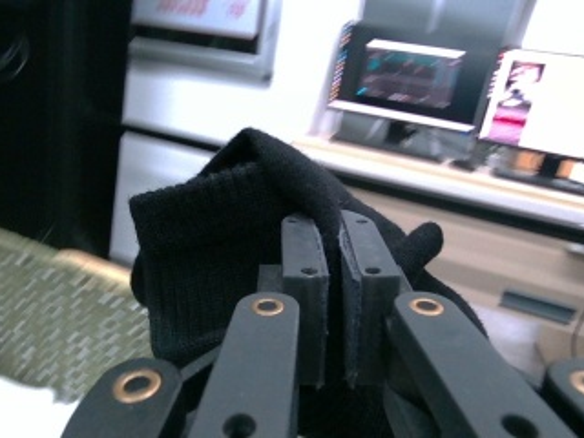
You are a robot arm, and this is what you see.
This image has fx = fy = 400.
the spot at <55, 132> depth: 1.24 m
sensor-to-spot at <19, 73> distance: 1.18 m
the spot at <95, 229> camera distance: 1.44 m
